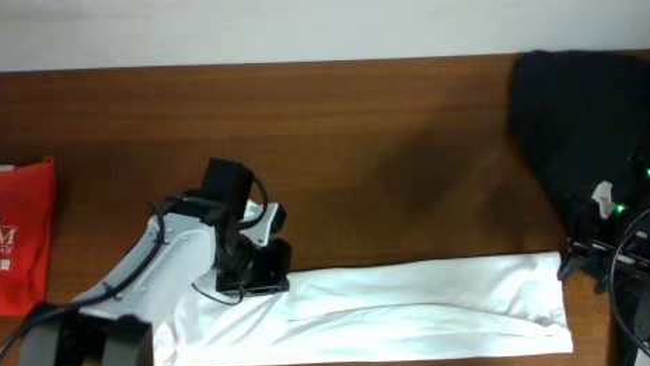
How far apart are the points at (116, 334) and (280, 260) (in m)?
0.353
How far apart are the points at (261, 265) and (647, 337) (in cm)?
44.0
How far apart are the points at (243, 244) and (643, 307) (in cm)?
43.9
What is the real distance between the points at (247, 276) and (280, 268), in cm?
4.3
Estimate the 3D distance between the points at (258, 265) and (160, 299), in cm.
25.8
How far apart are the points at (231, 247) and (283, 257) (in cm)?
12.0
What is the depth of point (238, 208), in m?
0.756
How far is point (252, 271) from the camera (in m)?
0.791
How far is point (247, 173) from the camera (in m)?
0.766
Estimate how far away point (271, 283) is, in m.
0.802
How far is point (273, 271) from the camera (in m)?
0.806
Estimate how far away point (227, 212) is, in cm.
68.0
